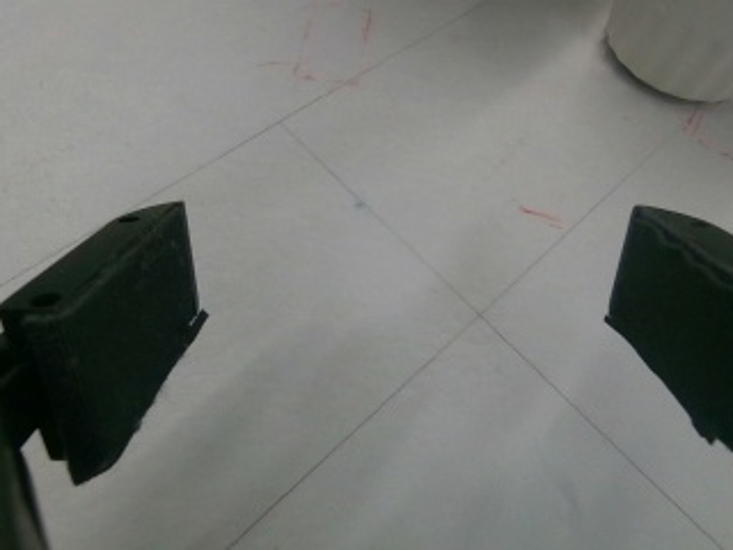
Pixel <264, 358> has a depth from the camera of 13.1 cm.
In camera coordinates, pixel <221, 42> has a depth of 18.5 cm.
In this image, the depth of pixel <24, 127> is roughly 16.0 cm.
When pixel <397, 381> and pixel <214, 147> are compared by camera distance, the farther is pixel <214, 147>.
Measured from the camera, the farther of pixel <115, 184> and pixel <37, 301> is pixel <115, 184>.
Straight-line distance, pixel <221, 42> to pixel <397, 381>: 14.1 cm.
